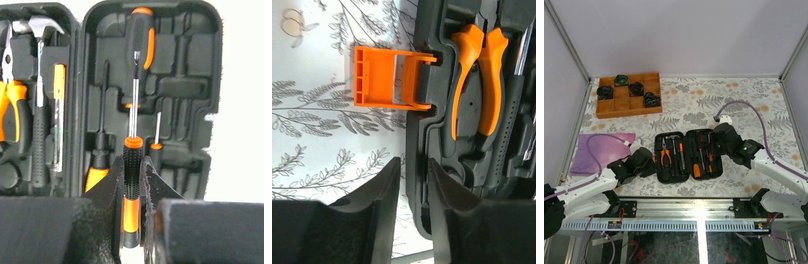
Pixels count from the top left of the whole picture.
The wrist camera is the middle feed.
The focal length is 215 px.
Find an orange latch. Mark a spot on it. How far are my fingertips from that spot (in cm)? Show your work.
Where the fingertips would meet: pixel (412, 161), depth ≈ 14.9 cm
Orange latch: pixel (383, 77), depth ≈ 13.7 cm
Forward = object depth - fingertip depth = 13.7 - 14.9 = -1.2 cm
Right of the fingertips ≈ -1.8 cm
Down from the fingertips ≈ -5.5 cm
Distance = sqrt(forward^2 + right^2 + down^2) = sqrt((-1.2)^2 + (-1.8)^2 + (-5.5)^2) = 5.9 cm
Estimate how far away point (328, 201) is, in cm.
15.7
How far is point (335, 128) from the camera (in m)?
0.14
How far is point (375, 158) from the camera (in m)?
0.16
